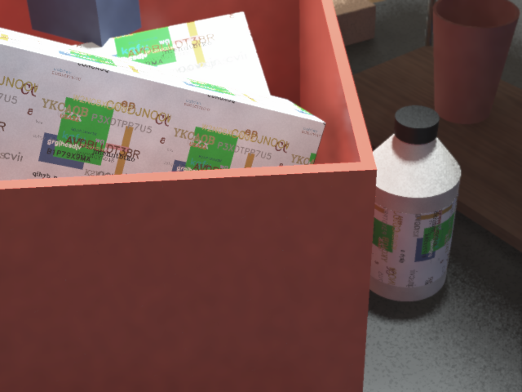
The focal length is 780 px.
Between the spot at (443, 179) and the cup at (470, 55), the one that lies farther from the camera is the cup at (470, 55).
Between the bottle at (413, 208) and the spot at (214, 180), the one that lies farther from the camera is the bottle at (413, 208).
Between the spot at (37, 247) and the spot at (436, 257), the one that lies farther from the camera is the spot at (436, 257).
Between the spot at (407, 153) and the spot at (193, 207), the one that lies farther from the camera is the spot at (407, 153).
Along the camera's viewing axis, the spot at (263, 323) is forty-one centimetres out.
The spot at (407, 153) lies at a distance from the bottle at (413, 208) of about four centimetres.
